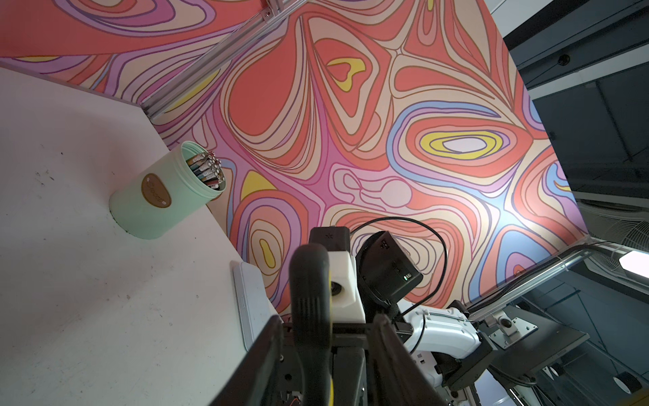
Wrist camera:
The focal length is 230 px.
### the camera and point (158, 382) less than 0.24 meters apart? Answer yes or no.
no

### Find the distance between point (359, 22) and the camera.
around 0.631 meters

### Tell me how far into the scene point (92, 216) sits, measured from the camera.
around 0.350 meters

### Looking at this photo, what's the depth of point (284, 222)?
around 0.701 meters

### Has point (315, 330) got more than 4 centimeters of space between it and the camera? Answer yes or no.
yes

